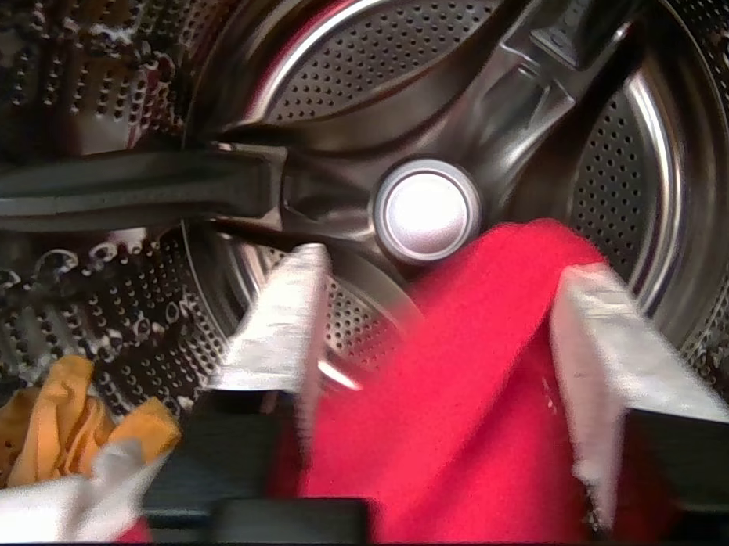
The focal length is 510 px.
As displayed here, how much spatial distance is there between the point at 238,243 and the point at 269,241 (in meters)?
0.04

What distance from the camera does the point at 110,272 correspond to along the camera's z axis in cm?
49.1

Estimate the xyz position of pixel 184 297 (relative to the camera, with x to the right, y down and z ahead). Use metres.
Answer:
(-0.197, 0.027, 0.568)

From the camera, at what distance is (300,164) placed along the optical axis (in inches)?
24.36

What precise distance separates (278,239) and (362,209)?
11.4 centimetres

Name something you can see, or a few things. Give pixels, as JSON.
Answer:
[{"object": "pink-red garment", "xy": [470, 398]}]

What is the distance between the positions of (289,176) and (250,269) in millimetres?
123

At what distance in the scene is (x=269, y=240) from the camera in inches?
25.27

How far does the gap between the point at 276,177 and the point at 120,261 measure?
0.20 m

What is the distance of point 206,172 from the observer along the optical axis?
534 mm

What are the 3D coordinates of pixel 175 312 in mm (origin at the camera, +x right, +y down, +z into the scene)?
(-201, 42, 551)

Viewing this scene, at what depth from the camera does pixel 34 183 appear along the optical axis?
383 millimetres

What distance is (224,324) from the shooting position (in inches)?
23.34

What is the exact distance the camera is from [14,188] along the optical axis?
0.37 m

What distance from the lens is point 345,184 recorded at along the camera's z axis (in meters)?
0.61
